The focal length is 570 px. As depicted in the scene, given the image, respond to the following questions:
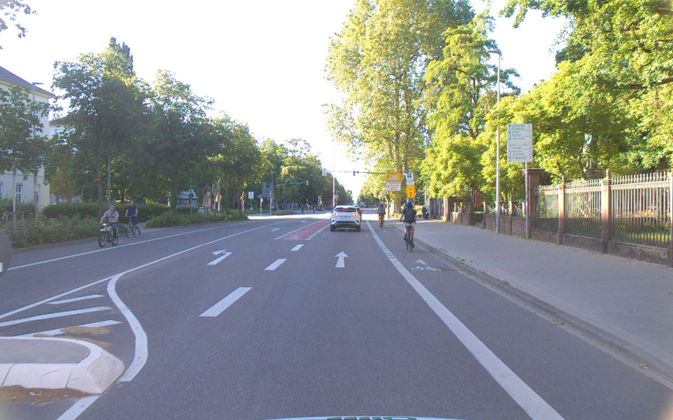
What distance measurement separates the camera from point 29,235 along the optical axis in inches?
908

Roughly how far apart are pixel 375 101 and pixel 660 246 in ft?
162

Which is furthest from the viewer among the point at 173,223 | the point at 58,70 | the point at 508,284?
the point at 173,223

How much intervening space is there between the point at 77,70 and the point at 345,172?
4432 cm

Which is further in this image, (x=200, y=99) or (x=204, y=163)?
(x=204, y=163)

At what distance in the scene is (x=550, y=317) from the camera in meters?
8.37

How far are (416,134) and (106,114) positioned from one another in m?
44.1

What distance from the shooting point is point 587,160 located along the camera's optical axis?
28136 mm

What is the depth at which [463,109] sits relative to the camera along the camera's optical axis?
50.5 meters

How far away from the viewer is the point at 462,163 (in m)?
40.5

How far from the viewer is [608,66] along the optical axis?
16758 millimetres

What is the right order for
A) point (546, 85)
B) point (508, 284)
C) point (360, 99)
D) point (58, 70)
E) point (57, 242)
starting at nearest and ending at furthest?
point (508, 284) < point (57, 242) < point (546, 85) < point (58, 70) < point (360, 99)

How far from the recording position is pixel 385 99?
60.7 metres

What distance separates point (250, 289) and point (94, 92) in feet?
70.6

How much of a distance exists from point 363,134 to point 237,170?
1459 cm

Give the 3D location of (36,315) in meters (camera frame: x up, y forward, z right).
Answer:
(-1.46, 7.94, -4.29)

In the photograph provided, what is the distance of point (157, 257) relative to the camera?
16717 millimetres

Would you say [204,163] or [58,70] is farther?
[204,163]

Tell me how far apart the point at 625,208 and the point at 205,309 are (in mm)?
11976

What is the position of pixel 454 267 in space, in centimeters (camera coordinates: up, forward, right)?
(-159, 1544, 308)

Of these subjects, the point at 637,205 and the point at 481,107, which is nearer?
the point at 637,205

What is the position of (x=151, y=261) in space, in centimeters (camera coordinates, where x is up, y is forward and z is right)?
(-144, 1548, -521)

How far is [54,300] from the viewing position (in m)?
9.09
